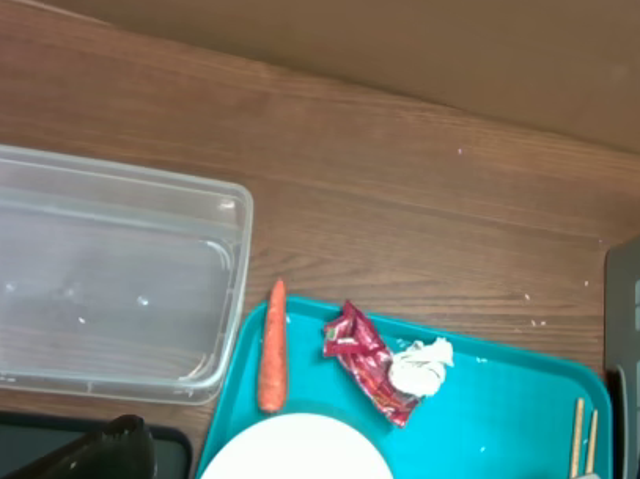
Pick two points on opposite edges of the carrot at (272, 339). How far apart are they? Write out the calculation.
Physical size ~ 11.8 cm
Edges: (272, 289), (272, 412)
Size in pixels = 412 - 289 = 123 px
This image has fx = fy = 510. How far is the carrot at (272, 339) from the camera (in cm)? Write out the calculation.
Depth = focal length * physical size / size in pixels = 510 * 11.8 / 123 = 48.9 cm
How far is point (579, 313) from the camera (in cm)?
62.5
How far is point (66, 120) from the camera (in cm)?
55.8
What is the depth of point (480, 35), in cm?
58.2
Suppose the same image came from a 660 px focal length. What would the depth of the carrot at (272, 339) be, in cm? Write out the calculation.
Depth = focal length * physical size / size in pixels = 660 * 11.8 / 123 = 63.3 cm
